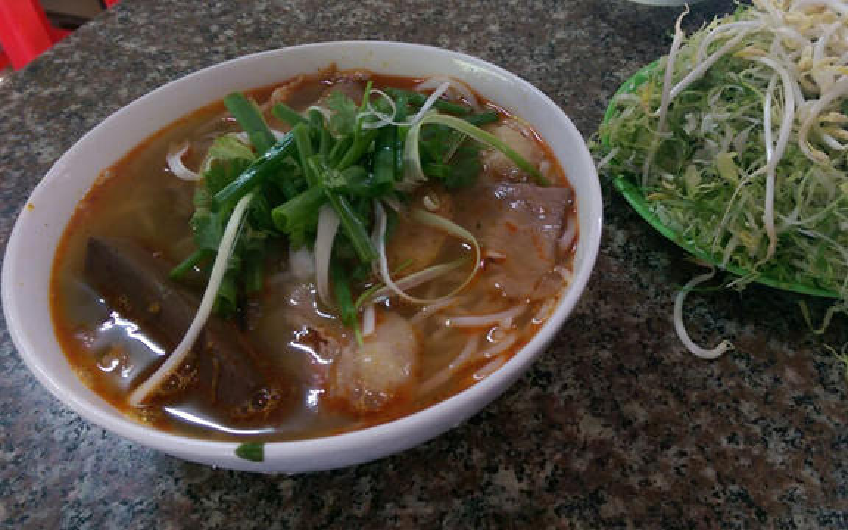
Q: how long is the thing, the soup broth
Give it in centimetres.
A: 16.4
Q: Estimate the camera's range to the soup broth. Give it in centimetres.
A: 30.0
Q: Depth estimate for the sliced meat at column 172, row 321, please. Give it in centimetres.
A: 29.2
